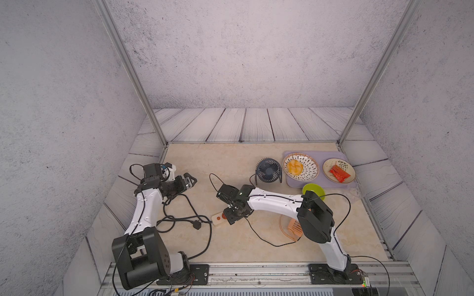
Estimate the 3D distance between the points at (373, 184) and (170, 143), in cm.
122.7
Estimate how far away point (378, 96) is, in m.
0.93
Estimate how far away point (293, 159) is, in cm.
111.3
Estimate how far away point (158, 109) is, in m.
1.08
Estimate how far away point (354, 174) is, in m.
1.02
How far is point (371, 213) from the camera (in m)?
0.96
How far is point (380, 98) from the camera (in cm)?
92.1
